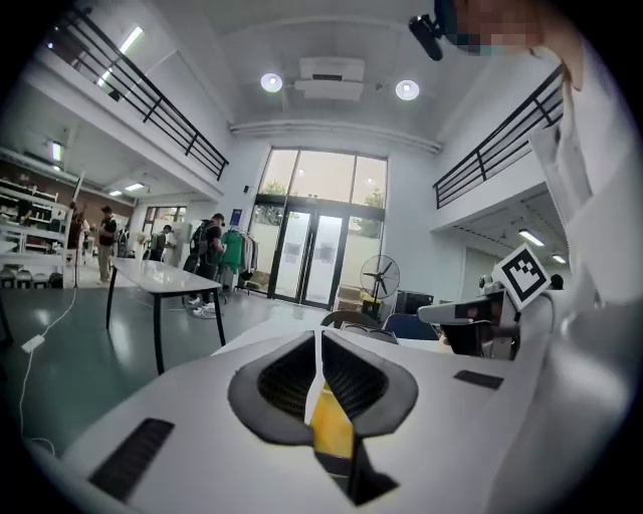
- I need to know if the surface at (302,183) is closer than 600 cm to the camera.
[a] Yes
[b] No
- a
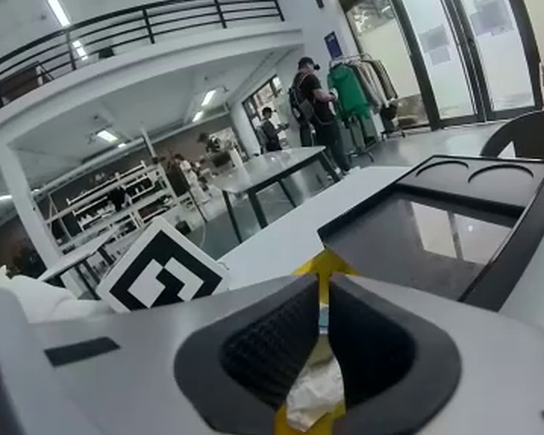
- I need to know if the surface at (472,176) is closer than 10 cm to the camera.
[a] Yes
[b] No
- b
